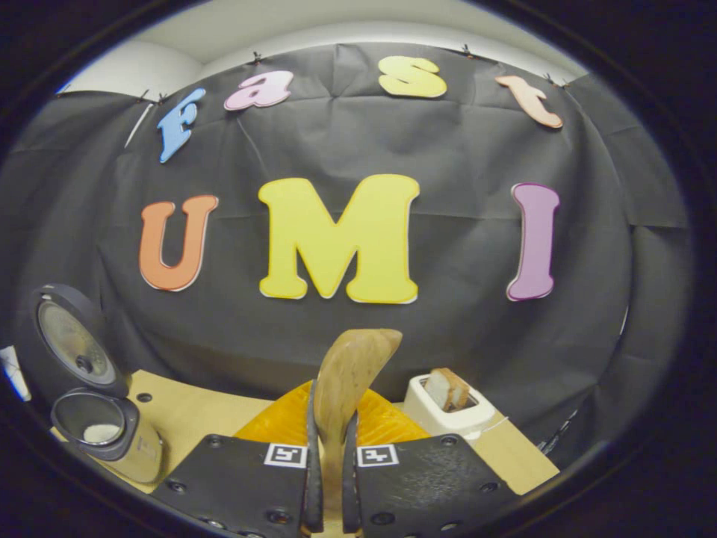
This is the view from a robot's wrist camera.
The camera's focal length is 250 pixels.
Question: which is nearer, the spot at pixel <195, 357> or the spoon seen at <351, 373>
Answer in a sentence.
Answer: That would be the spoon seen at <351, 373>.

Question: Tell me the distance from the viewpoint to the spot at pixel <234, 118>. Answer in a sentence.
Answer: I'd say 551 mm.

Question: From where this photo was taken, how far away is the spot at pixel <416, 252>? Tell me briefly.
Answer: 509 mm from the camera.

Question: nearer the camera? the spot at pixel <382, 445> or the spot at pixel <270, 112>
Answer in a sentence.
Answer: The spot at pixel <382, 445> sits closer.

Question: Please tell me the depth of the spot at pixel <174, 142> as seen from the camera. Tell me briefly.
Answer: Somewhere near 573 mm.

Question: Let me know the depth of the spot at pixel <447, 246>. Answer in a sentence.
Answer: Its depth is about 500 mm.

